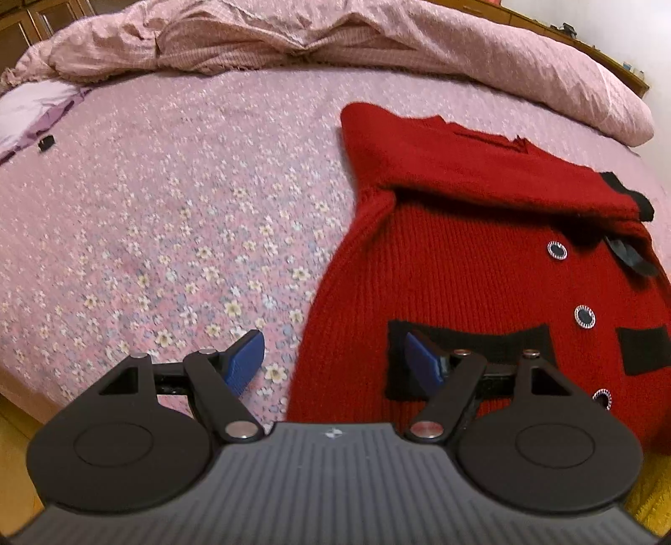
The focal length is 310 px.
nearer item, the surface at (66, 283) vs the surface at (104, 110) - The surface at (66, 283)
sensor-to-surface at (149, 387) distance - 7 cm
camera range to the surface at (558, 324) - 18 cm
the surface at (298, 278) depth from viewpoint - 20 cm
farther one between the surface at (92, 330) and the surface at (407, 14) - The surface at (407, 14)
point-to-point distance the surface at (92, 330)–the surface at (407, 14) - 68 cm
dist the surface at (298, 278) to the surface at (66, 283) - 18 cm
